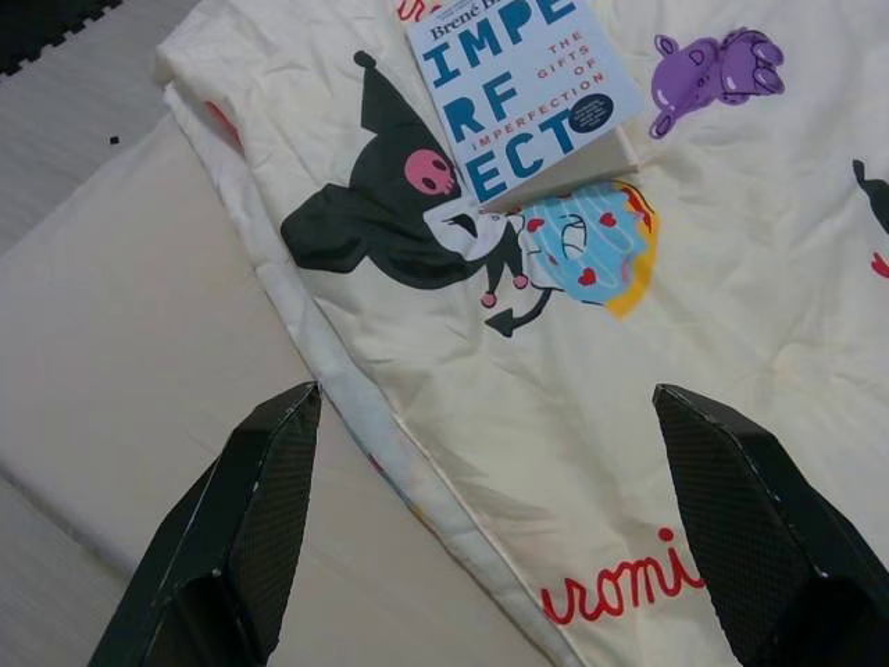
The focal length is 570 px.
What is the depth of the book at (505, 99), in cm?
42.7
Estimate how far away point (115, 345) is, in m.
0.407
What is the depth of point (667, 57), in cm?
46.6
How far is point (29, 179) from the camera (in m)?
0.943
